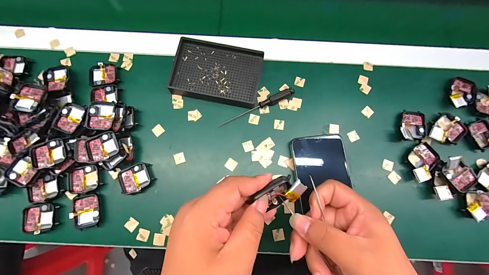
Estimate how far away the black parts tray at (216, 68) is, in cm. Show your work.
Edges: (173, 64), (259, 81)
Physical size ≈ 14.2 cm
Apparent size = √((259 − 173)² + (81 − 64)²) = 88 px
Focal length ≈ 210 px
Depth = focal length × physical size ÷ apparent size = 210 × 14.2 ÷ 88 = 33.9 cm
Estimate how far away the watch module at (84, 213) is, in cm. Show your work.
Edges: (84, 195), (84, 228)
Physical size ≈ 4.7 cm
Apparent size = 228 − 195 = 33 px
Depth = focal length × physical size ÷ apparent size = 210 × 4.7 ÷ 33 = 29.9 cm
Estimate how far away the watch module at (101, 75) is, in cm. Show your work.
Edges: (89, 75), (117, 75)
Physical size ≈ 4.6 cm
Apparent size = 117 − 89 = 28 px
Depth = focal length × physical size ÷ apparent size = 210 × 4.6 ÷ 28 = 34.5 cm
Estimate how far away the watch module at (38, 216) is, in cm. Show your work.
Edges: (22, 222), (59, 222)
Physical size ≈ 5.2 cm
Apparent size = 59 − 22 = 37 px
Depth = focal length × physical size ÷ apparent size = 210 × 5.2 ÷ 37 = 29.5 cm
